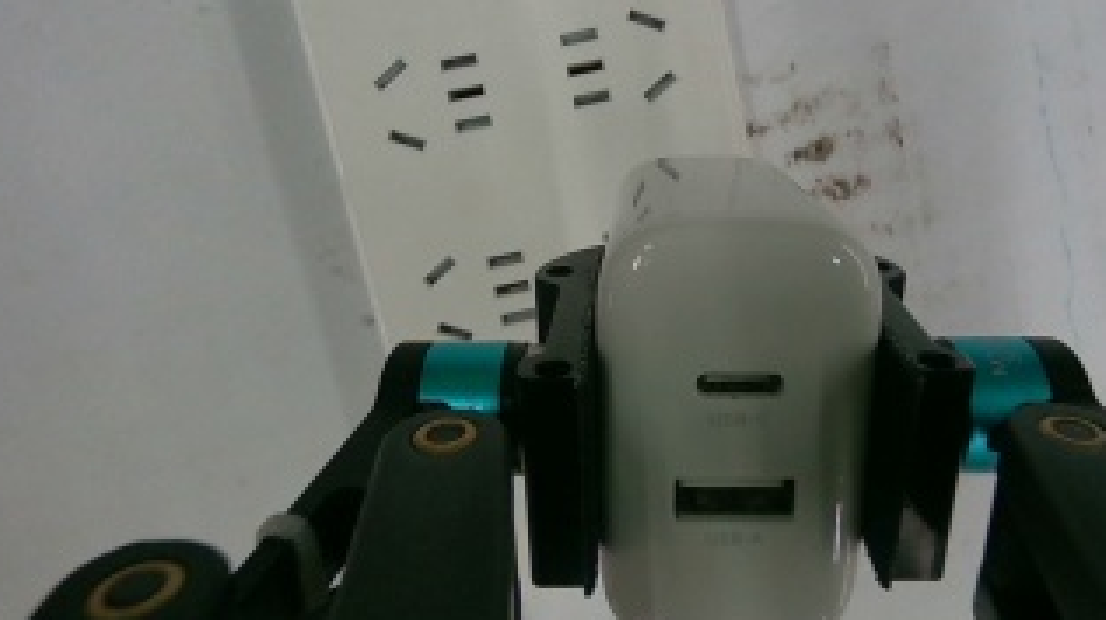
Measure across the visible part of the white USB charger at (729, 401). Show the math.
Actual size ≈ 2.9 cm
Edges: (603, 401), (866, 401)
Size in pixels = 866 - 603 = 263 px
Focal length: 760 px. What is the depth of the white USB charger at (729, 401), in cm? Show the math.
Distance from the camera = focal length * actual size / size in pixels = 760 * 2.9 / 263 = 8.4 cm
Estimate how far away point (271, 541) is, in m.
0.065
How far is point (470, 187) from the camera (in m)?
0.160
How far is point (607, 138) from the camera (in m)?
0.159
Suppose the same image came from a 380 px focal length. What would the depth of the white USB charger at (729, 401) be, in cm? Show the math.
Distance from the camera = focal length * actual size / size in pixels = 380 * 2.9 / 263 = 4.2 cm
